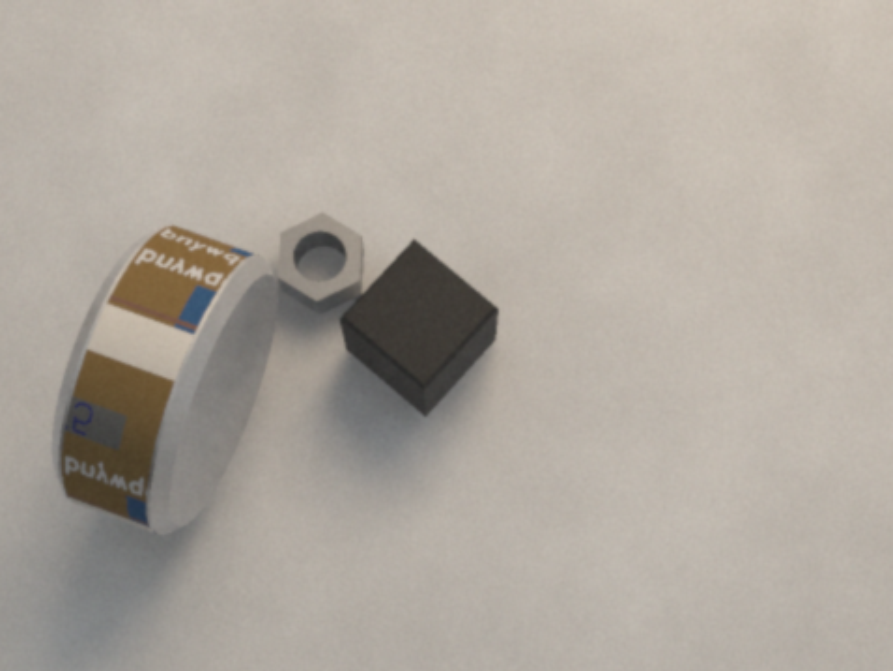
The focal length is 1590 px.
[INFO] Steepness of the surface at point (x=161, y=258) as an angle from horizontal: 34°
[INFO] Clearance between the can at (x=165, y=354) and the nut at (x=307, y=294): 1.3 cm
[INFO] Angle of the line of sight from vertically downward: 17°
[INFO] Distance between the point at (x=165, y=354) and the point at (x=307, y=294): 8.8 cm
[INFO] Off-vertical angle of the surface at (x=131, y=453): 48°
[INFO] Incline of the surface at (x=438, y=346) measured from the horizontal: 0°
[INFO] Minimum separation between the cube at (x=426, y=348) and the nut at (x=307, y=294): 0.9 cm
